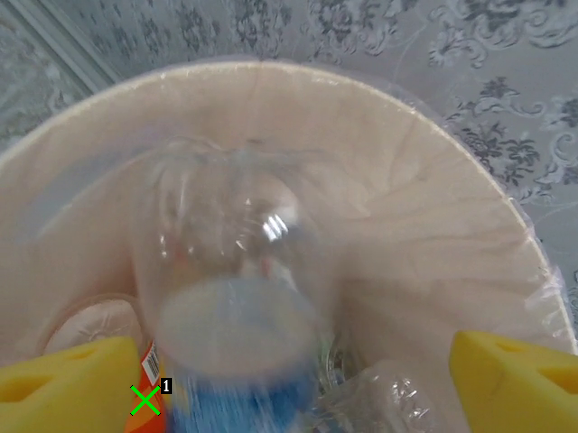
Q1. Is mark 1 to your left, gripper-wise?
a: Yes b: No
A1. a

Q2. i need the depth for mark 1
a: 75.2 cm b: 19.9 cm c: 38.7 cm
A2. b

